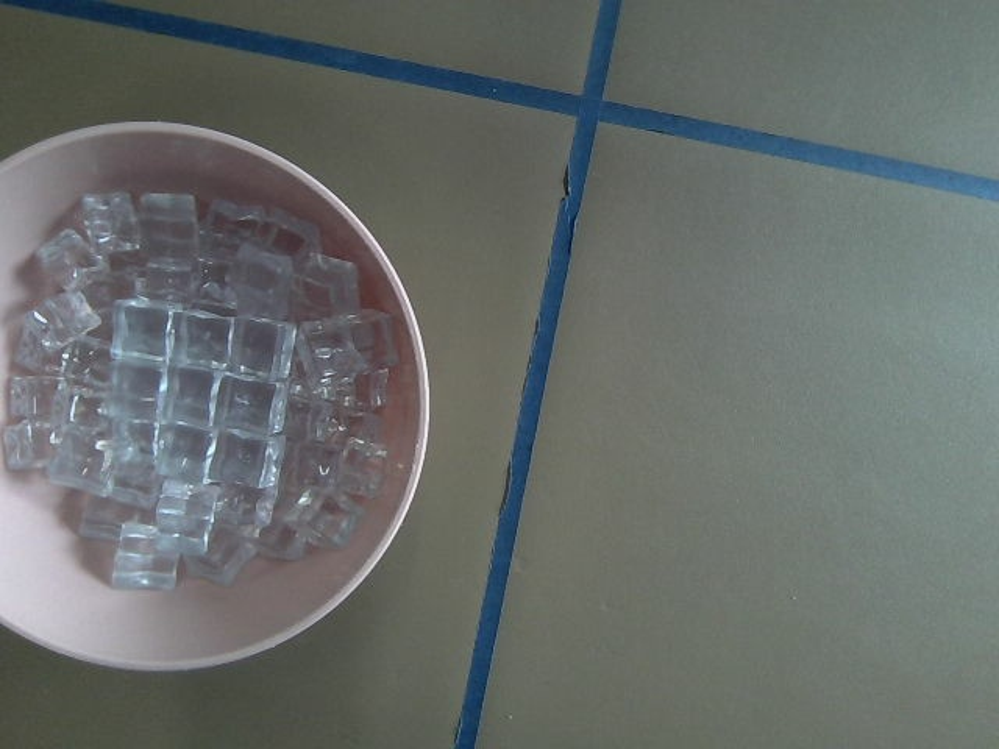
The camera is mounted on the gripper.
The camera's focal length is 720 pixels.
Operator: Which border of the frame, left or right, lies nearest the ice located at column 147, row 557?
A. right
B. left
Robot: B. left
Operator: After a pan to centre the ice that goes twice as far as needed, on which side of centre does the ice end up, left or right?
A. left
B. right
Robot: B. right
